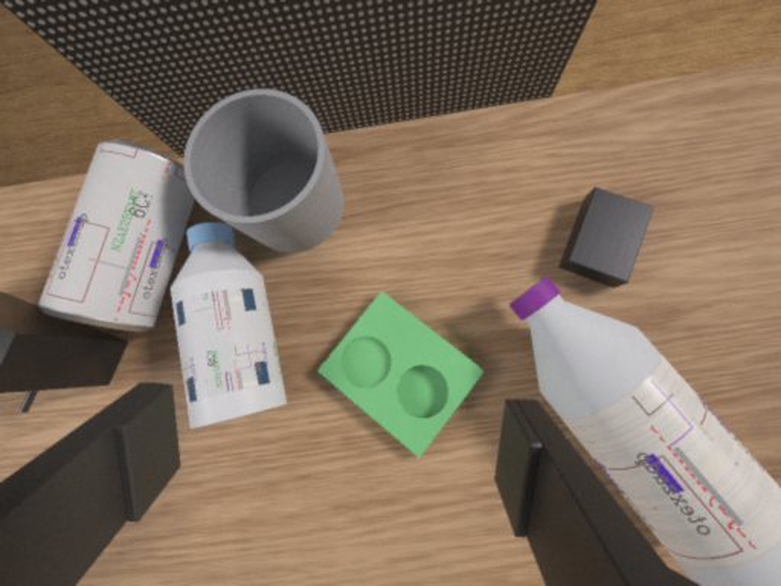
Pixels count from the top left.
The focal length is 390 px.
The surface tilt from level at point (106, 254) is 28°.
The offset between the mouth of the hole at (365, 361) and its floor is 5 mm.
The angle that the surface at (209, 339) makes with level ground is 5°.
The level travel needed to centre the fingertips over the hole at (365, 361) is 26 mm.
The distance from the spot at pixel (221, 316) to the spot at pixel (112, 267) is 81 mm.
